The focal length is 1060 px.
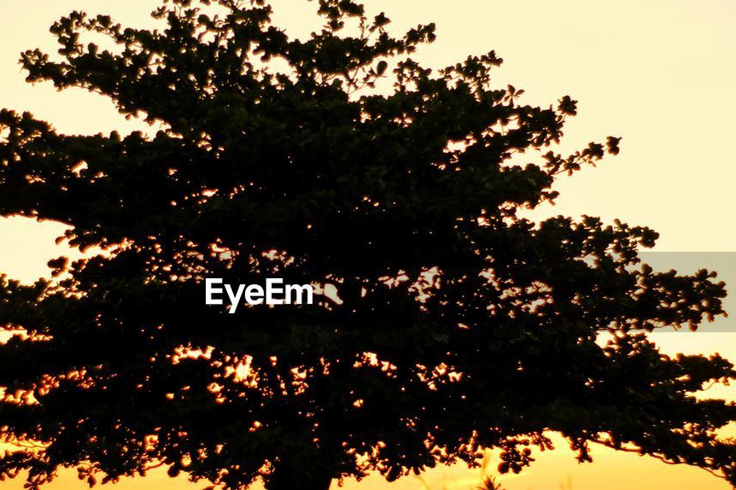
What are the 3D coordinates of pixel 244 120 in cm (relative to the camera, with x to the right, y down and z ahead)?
(-227, -228, 1952)

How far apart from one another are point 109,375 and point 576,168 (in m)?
10.6

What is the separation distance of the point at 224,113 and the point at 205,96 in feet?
10.4

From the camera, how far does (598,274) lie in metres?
22.1

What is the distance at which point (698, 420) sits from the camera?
872 inches

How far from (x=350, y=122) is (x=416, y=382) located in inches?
211

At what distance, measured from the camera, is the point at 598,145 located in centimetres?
2259

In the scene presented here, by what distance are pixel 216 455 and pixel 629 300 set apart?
9.20 m

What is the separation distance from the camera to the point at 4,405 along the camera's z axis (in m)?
21.1

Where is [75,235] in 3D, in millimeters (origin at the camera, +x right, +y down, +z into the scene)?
(-6073, -205, 21847)

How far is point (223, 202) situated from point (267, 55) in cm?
530

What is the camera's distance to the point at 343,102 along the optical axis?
20.5 meters

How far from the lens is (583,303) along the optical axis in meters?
22.2

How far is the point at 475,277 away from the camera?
2205 centimetres

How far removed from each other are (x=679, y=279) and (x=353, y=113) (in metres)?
7.90

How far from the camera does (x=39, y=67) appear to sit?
22390mm

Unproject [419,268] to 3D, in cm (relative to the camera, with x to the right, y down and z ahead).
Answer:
(106, 49, 2183)

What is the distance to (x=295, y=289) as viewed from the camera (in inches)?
842
